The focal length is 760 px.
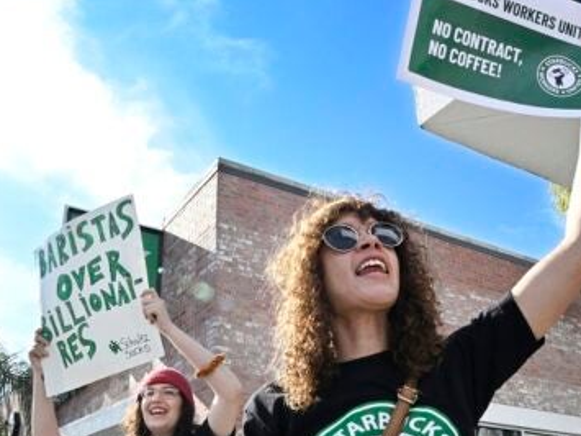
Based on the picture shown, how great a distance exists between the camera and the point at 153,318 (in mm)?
4364

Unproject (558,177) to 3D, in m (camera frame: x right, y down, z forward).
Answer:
(1.77, -0.26, 5.06)

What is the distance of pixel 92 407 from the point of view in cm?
1316

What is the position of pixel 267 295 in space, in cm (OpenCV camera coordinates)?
(-33, 110, 1071)

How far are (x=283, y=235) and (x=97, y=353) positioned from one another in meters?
6.69

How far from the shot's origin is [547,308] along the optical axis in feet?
5.85

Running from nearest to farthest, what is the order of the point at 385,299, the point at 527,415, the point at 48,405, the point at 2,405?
the point at 385,299, the point at 48,405, the point at 527,415, the point at 2,405

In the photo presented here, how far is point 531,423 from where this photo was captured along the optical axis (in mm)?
13049

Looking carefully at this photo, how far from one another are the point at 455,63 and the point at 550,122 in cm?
212

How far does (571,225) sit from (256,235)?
933cm

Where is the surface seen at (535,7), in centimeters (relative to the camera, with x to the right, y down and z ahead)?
(78, -66, 245)

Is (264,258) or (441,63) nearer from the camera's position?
(441,63)

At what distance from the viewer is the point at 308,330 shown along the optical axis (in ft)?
6.47

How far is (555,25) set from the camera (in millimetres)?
2407

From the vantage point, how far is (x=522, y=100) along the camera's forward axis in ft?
7.49

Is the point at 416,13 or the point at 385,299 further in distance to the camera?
the point at 416,13

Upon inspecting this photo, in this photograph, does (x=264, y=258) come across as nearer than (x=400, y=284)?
No

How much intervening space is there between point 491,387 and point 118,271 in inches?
131

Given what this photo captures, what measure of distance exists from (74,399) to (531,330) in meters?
14.0

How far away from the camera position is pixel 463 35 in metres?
2.38

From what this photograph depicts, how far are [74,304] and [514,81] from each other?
3.44m

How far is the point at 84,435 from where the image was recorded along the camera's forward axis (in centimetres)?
1214

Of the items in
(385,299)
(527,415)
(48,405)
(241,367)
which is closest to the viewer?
(385,299)
